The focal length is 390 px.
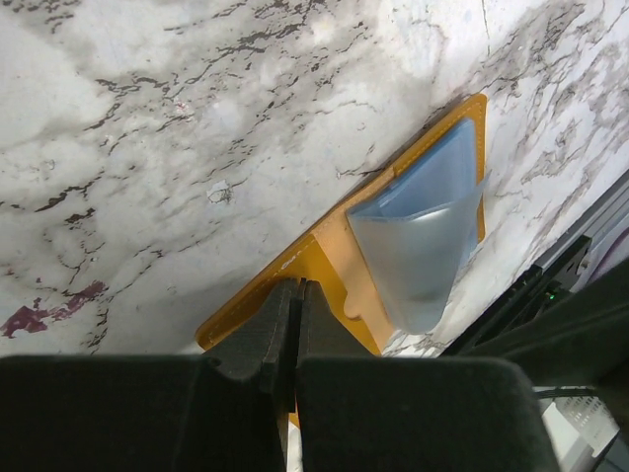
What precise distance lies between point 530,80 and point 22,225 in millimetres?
238

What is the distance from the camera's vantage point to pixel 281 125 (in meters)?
0.124

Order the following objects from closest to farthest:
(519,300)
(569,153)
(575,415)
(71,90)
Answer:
(71,90), (569,153), (519,300), (575,415)

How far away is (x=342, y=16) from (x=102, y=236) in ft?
0.318

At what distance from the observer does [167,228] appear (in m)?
0.114

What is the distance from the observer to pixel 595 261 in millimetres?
475

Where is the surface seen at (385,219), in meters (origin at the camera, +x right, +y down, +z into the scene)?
(0.028, -0.006, 0.154)

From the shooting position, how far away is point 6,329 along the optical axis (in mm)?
98

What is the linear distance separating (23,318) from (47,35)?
6.9cm

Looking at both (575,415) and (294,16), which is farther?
(575,415)

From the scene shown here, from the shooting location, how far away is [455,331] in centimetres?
29.6

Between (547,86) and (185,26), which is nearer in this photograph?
(185,26)

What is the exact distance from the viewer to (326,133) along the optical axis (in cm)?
13.7

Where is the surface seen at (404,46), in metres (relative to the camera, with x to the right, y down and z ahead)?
(0.033, -0.070, 0.143)

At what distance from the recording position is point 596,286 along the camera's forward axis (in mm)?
141

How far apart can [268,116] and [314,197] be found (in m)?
0.038

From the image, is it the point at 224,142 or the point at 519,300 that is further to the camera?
the point at 519,300

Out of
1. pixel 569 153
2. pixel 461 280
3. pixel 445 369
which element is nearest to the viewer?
pixel 445 369

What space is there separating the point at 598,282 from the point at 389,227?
0.080 m

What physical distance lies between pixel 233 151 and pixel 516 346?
12.4 centimetres

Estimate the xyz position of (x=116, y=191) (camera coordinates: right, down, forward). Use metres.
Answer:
(-0.052, -0.012, 0.101)

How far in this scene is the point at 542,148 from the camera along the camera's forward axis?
258mm

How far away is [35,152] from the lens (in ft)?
0.286
